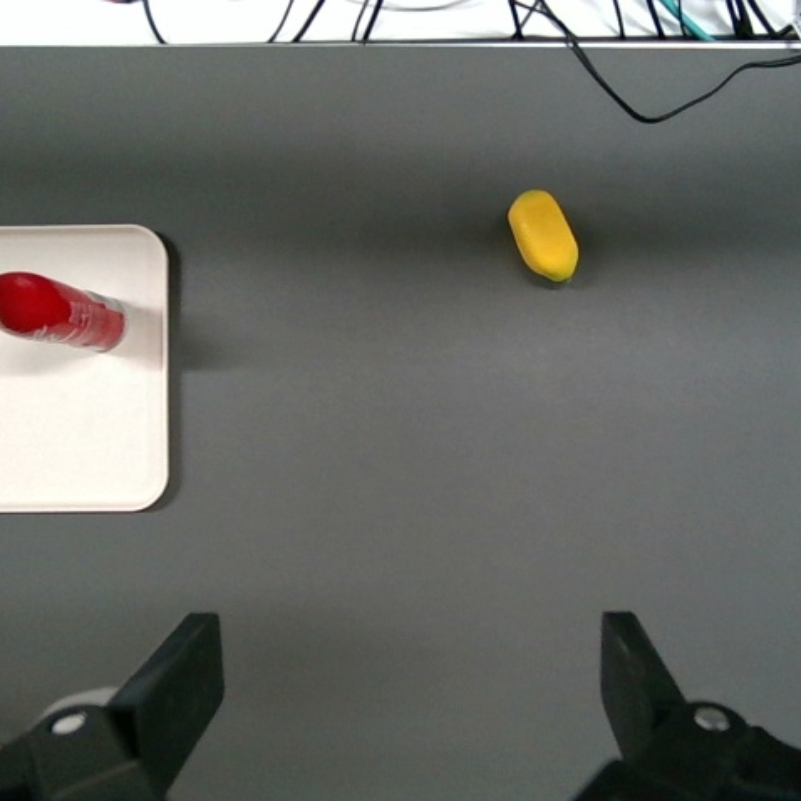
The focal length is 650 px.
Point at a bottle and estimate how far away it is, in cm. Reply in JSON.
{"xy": [29, 305], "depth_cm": 47.9}
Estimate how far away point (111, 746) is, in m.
0.090
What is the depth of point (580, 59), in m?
0.624
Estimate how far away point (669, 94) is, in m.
0.624
